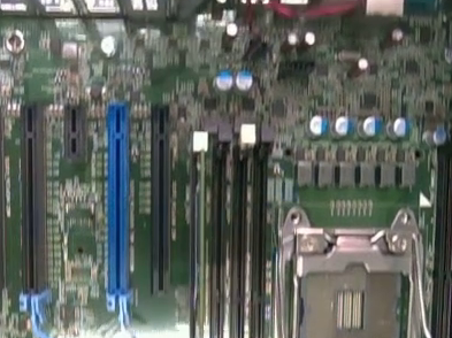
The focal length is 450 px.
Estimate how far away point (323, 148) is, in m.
0.227
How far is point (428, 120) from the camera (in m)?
0.228
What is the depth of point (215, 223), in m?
0.226
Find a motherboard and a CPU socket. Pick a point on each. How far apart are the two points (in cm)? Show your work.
Motherboard: at (86, 232), depth ≈ 22.6 cm
CPU socket: at (351, 307), depth ≈ 23.1 cm
Difference across the image ≈ 13.9 cm
Depth difference = 23.1 − 22.6 = 0.5 cm
Straight-line distance = √(difference across the image² + depth difference²) = √(13.9² + 0.5²) = 13.9 cm
